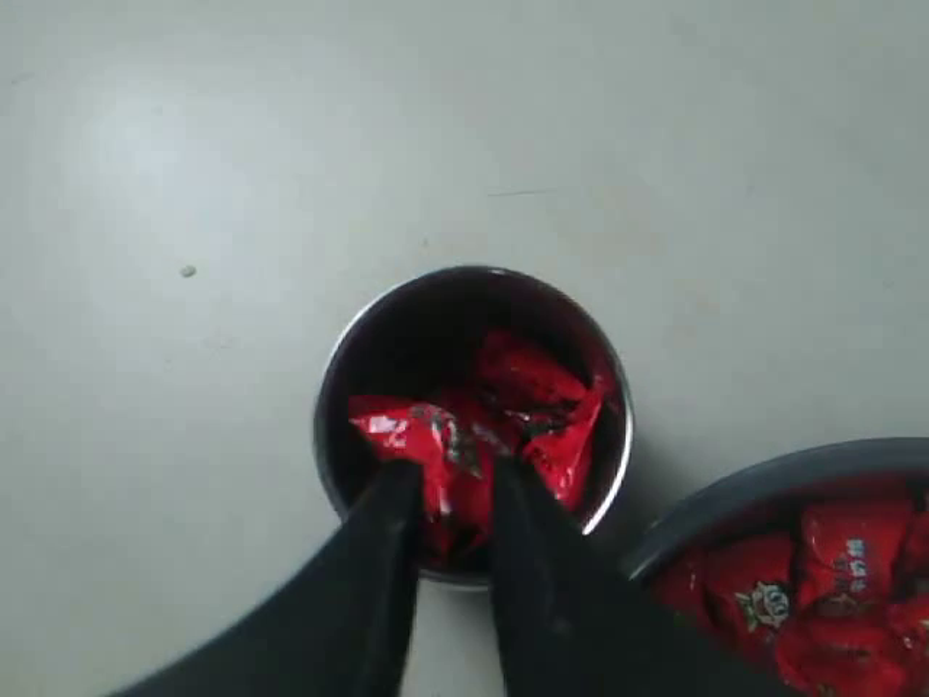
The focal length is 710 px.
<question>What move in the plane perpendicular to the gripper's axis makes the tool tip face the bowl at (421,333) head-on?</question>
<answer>left by 0.9 cm / up by 0.8 cm</answer>
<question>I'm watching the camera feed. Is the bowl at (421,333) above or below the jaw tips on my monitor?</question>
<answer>above</answer>
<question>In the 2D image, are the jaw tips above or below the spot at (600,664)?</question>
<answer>above</answer>
